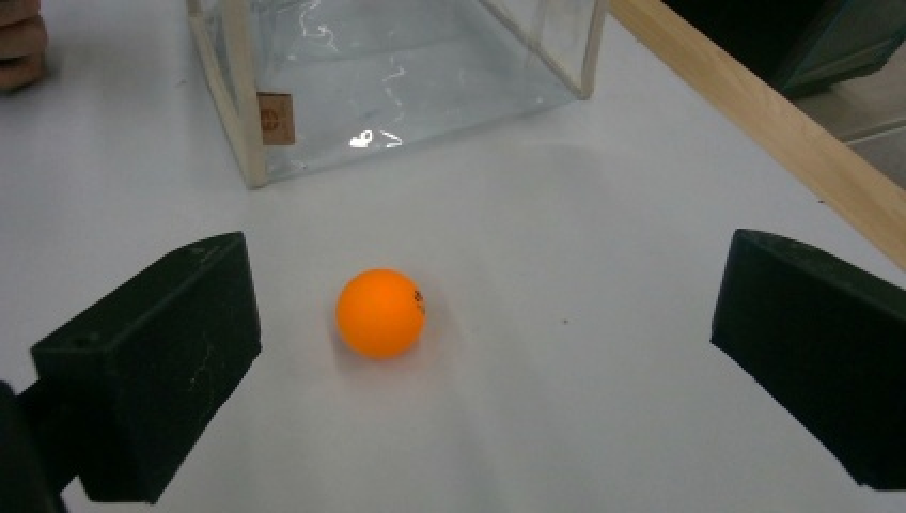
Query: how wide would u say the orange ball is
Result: Something like 4cm.
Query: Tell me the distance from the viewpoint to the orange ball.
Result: 20cm.
